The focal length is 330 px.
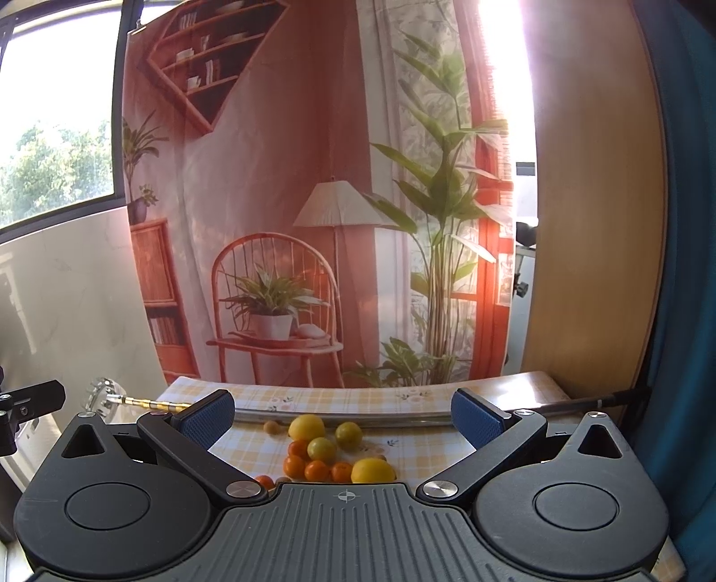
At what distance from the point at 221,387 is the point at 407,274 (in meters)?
0.560

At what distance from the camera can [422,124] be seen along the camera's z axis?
0.741m

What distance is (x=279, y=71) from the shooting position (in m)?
0.733

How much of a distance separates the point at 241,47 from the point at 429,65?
1.762 ft

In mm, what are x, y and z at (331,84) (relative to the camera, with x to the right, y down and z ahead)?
(-30, -600, 734)

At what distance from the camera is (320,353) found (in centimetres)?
102.6

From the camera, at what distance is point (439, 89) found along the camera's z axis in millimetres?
698

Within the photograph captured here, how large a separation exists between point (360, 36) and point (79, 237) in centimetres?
126.9

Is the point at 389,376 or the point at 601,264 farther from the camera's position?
the point at 389,376

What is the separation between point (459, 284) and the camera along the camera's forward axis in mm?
872

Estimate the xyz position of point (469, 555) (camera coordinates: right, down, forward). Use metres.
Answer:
(0.020, 0.038, 0.040)

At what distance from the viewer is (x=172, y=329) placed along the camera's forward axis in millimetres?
1086

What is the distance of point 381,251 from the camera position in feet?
2.897

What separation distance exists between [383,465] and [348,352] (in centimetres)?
58.9

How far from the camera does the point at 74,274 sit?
106.4 centimetres

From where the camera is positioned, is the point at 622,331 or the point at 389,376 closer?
the point at 622,331

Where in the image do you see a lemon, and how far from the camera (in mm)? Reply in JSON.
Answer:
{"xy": [305, 426], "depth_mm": 536}

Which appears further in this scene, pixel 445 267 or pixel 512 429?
pixel 445 267
